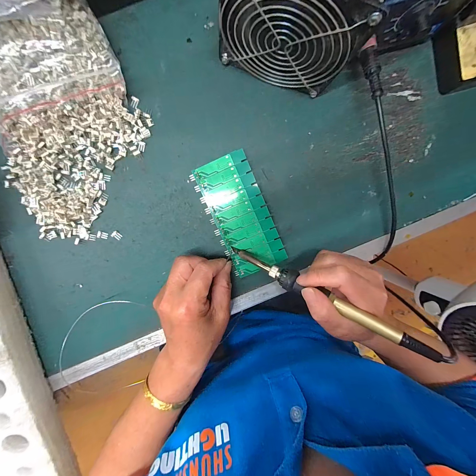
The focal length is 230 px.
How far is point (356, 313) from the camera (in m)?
0.223
